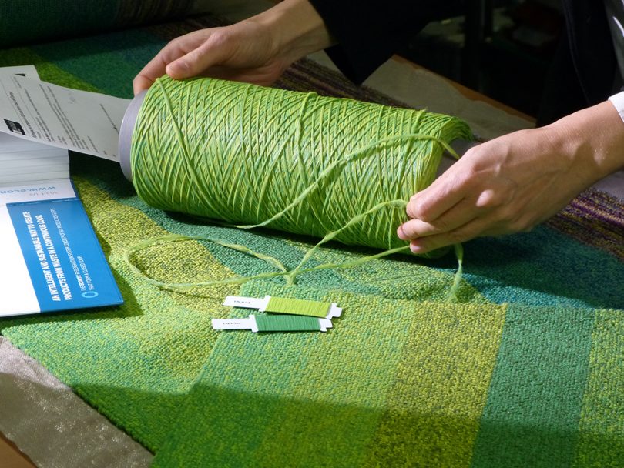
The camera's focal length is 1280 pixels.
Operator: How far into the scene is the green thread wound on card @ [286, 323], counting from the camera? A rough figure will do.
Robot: roughly 39 in
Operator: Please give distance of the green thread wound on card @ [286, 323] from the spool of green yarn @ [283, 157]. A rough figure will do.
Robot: roughly 6 in
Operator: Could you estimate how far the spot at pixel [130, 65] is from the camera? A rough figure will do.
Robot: roughly 57 in
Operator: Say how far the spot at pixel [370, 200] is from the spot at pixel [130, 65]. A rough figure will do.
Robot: roughly 20 in
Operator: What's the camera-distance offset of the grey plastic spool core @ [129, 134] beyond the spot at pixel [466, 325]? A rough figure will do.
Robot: roughly 6 in
